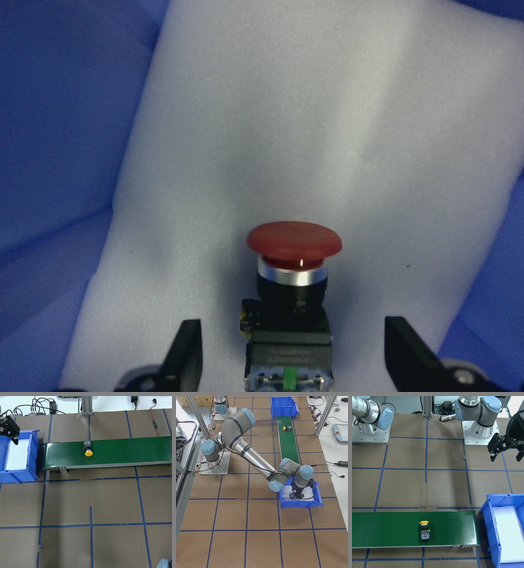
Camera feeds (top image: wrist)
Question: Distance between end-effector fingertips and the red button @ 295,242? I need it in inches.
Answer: 1.5 inches

